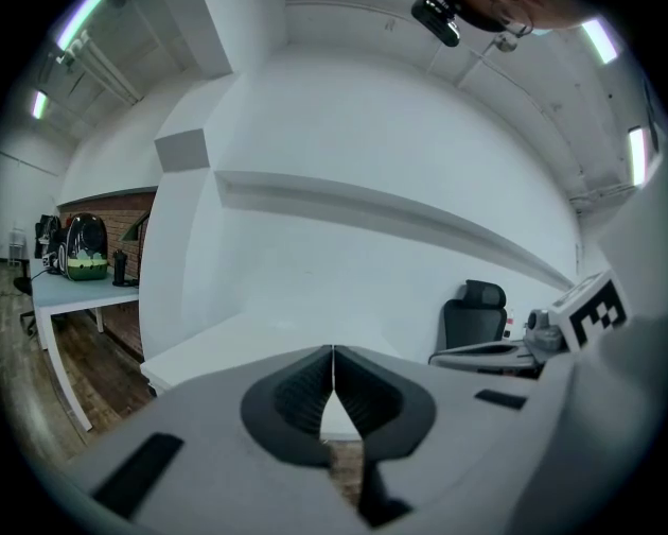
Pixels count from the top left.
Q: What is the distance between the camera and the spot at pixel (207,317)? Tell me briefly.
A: Looks like 79.5 cm.
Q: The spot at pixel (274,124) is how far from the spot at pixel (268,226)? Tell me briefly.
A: Approximately 58.4 cm.
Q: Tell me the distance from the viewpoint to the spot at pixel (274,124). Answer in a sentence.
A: It's about 67.8 cm away.
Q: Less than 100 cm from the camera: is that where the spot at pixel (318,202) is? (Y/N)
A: Y.
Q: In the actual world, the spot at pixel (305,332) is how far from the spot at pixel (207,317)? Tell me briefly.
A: 63.2 cm or so.
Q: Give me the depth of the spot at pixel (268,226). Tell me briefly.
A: Approximately 83.0 cm.
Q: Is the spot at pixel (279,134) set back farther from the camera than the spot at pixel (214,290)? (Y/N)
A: N.
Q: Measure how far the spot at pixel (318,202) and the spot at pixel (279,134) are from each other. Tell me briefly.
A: Roughly 43.4 cm in a straight line.
